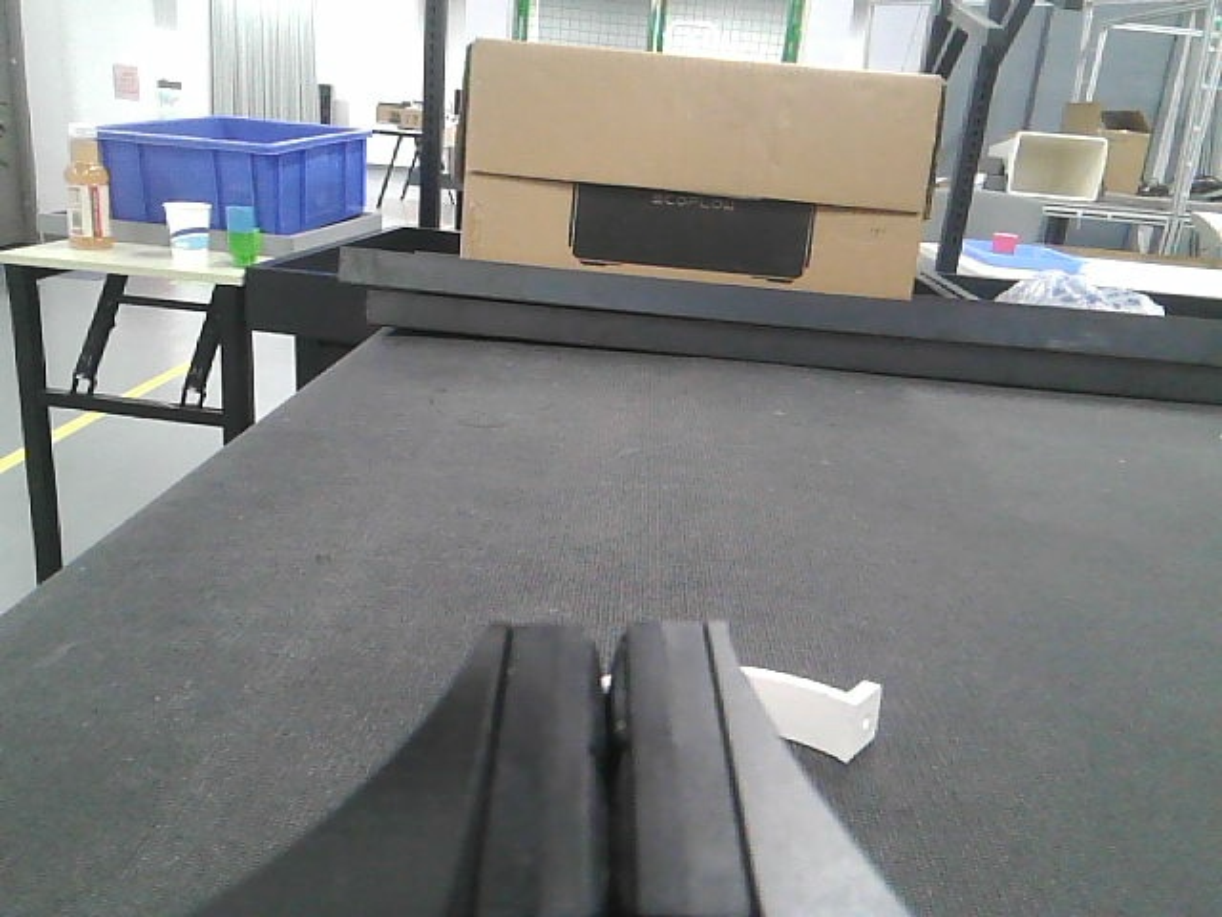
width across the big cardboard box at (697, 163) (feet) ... 0.7
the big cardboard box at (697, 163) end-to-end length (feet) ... 1.5
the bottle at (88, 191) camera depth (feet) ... 4.6
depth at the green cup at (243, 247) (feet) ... 4.6
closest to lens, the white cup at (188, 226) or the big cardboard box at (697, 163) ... big cardboard box
